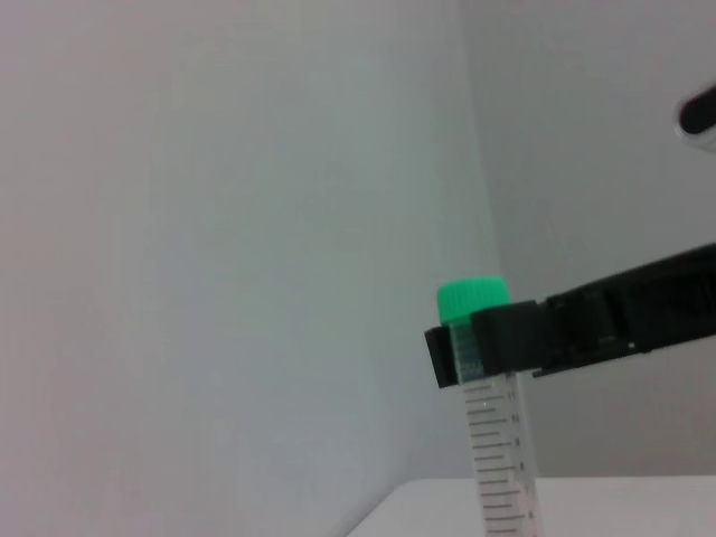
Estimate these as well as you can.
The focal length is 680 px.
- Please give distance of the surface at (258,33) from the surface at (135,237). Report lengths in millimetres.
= 247
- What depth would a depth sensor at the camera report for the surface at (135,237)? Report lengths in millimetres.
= 486
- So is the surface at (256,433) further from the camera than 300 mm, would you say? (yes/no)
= Yes.
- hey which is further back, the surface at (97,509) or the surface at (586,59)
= surface at (586,59)
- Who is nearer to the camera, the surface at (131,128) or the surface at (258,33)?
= surface at (131,128)
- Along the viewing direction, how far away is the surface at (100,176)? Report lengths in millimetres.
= 468
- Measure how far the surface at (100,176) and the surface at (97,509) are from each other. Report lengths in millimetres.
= 219
